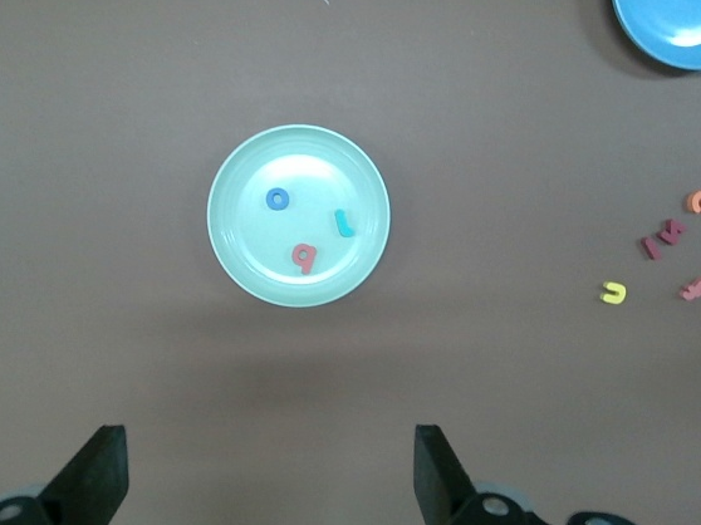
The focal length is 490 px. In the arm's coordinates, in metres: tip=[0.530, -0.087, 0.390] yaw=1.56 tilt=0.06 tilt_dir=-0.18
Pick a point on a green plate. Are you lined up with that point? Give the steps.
Green plate: at (297, 207)
Spot straight below the gripper: (297, 256)
Error right in the image: about 0.000 m
Error up in the image: about 0.054 m
Image right, in the arm's axes = (cos(yaw), sin(yaw)) = (cos(1.56), sin(1.56)) = (0.011, 1.000)
Image up, in the arm's axes = (-sin(yaw), cos(yaw)) = (-1.000, 0.011)
Move = error right * image right + error up * image up = 0.000 * (0.011, 1.000) + 0.054 * (-1.000, 0.011) = (-0.054, 0.001) m
New position = tip + move = (0.530, -0.087) + (-0.054, 0.001) = (0.476, -0.086) m
Length of the move = sqrt((-0.054)^2 + 0.001^2) = 0.054 m
Lined up (within 0.02 m)? 0.054 >= 0.02, so no
